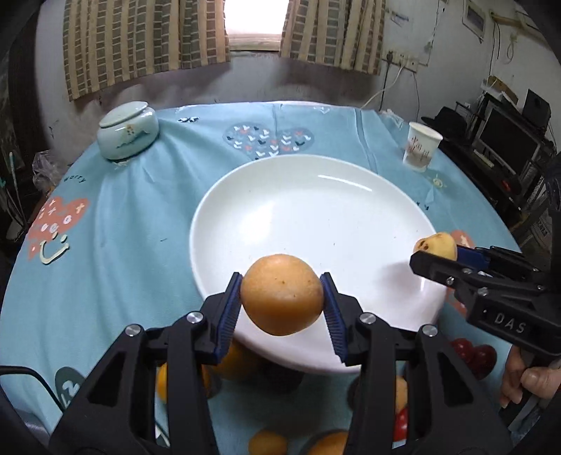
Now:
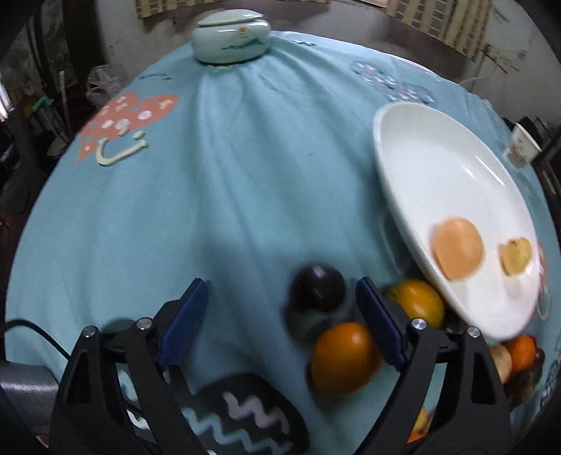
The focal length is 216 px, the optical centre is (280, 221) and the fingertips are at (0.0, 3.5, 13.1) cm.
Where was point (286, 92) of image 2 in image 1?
[159, 183]
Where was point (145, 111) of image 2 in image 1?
[67, 215]
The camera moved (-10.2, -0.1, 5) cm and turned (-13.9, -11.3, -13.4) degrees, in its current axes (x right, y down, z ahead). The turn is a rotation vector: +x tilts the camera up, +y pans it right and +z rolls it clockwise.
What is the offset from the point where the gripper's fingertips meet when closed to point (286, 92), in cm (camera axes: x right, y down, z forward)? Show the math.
Match in image 1: (159, 183)
Lens distortion: too large to triangulate
Depth by eye ≈ 22.3 cm
Right of the camera ≈ 0.7 cm
Down from the camera ≈ -15.3 cm
Offset = (right, down, depth) − fingertips = (0.7, -15.3, 22.3) − (0.0, 3.5, 13.1) = (0.7, -18.8, 9.2) cm
If I closed now, would that point be between the fingertips? no
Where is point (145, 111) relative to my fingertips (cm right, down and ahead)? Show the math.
Match in image 1: (67, 215)
Lens distortion: too large to triangulate
Depth by eye ≈ 20.1 cm
Right of the camera ≈ -16.6 cm
Down from the camera ≈ -13.6 cm
Offset = (right, down, depth) − fingertips = (-16.6, -13.6, 20.1) − (0.0, 3.5, 13.1) = (-16.6, -17.1, 7.0) cm
If I closed now, would that point be between the fingertips? no
